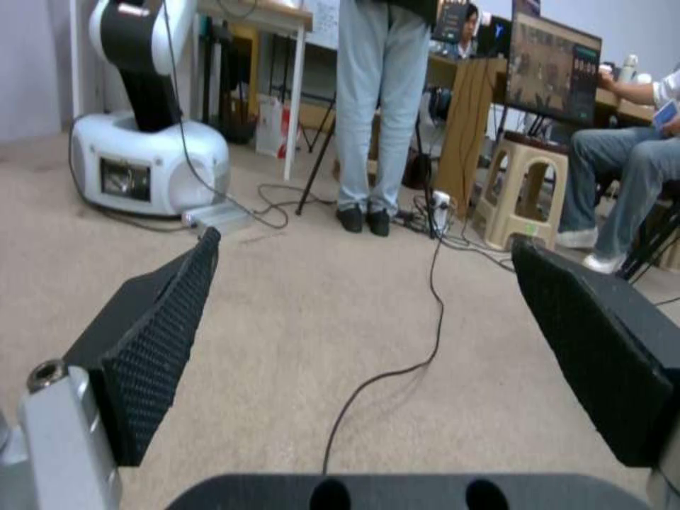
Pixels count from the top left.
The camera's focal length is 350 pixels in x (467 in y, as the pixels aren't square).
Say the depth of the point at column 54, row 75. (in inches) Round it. Approx. 77 in.
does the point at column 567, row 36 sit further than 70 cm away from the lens Yes.
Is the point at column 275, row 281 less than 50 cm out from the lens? No.
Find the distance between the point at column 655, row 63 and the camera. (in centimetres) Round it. Approx. 395 cm.
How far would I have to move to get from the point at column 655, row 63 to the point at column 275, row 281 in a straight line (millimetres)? Approx. 5059 mm.
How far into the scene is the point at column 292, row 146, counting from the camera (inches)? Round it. Approx. 85 in.
